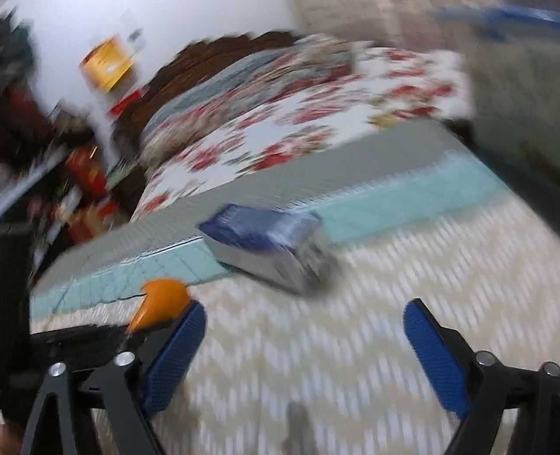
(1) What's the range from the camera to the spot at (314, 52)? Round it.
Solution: 126 cm
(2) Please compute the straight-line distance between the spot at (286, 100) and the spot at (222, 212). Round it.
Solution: 111 cm
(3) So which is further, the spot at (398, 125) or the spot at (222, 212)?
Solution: the spot at (398, 125)
